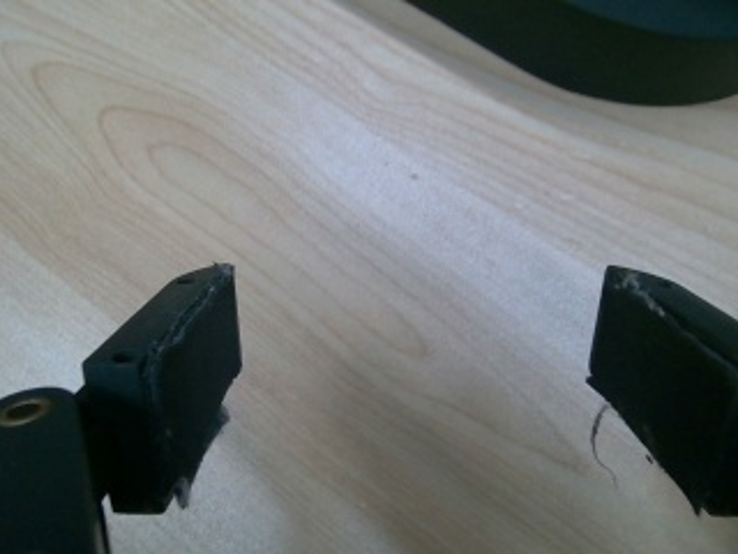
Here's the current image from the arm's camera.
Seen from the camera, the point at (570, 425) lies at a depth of 13.0 cm.
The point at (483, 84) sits 16.0 cm from the camera.
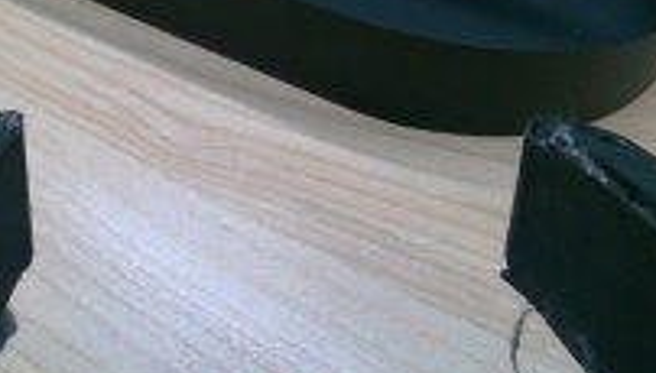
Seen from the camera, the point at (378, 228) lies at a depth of 17.2 cm.
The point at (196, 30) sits 20.2 cm from the camera.
